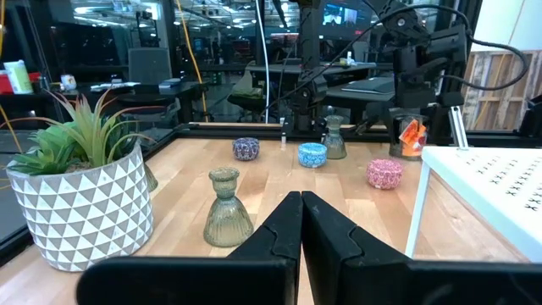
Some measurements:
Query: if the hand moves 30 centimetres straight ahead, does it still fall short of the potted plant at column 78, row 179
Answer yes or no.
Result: No
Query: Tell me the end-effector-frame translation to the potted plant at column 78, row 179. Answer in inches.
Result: left by 8.4, down by 2.5 and forward by 6.2
